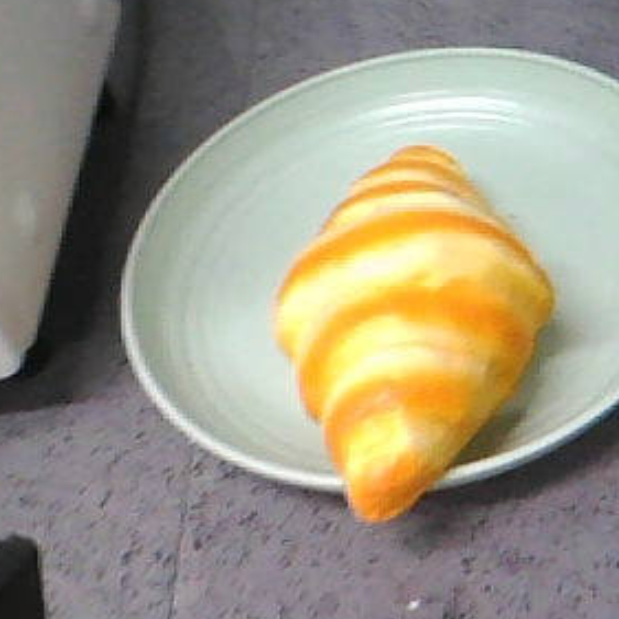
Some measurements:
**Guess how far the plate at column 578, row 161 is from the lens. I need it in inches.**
15.3 inches

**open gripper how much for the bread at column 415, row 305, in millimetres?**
74 millimetres

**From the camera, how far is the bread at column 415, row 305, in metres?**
0.297 metres

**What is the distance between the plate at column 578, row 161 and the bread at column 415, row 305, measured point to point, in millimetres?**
123 millimetres

